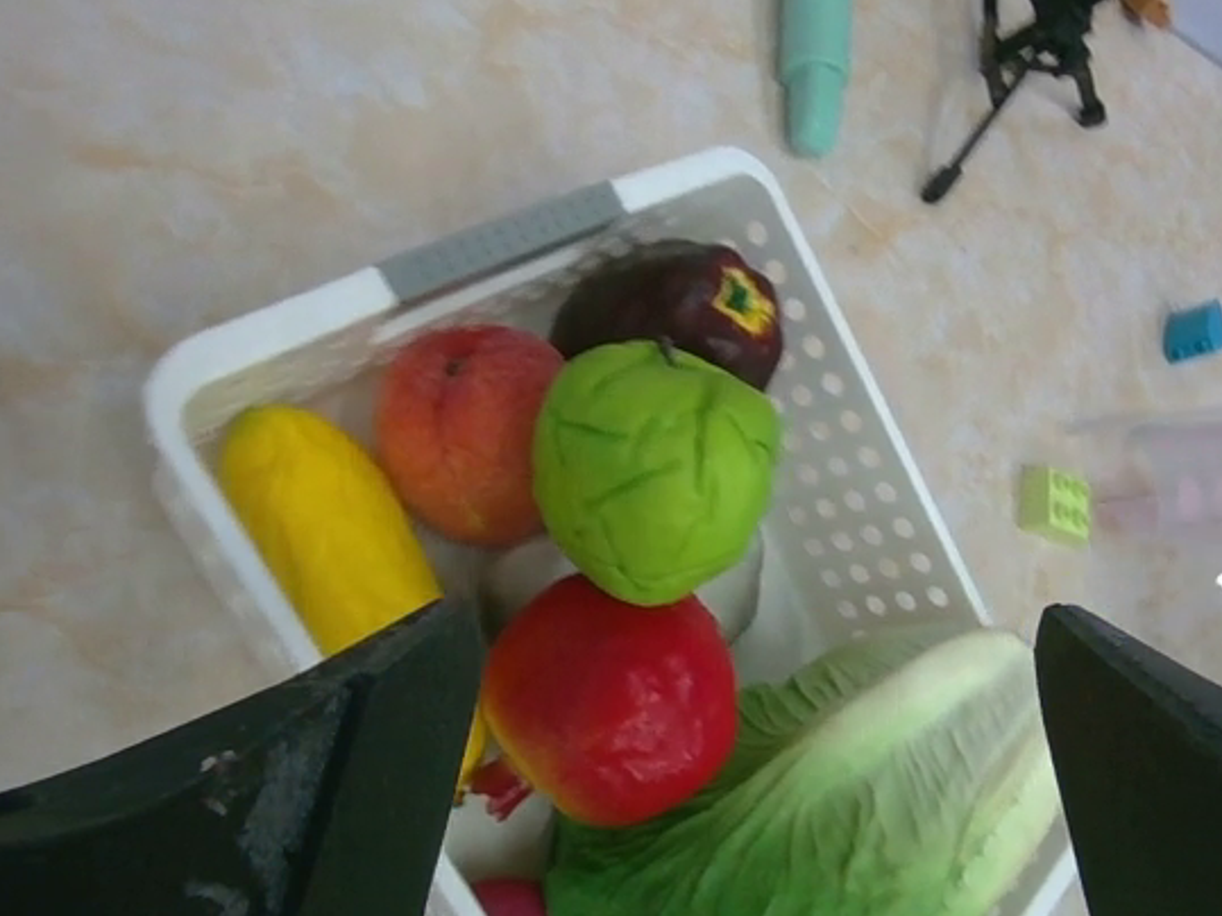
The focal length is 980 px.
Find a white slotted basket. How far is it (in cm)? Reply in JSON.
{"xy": [864, 570], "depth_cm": 38.7}
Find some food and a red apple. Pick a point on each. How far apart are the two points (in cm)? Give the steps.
Food: at (470, 372), depth ≈ 28.1 cm
Red apple: at (611, 672), depth ≈ 26.5 cm
Gap in the image plane ≈ 9.3 cm
Depth gap = 28.1 − 26.5 = 1.6 cm
Total distance = √(gap in the image plane² + depth gap²) = √(9.3² + 1.6²) = 9.4 cm
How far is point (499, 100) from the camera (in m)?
0.370
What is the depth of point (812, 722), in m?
0.304
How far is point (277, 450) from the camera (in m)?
0.254
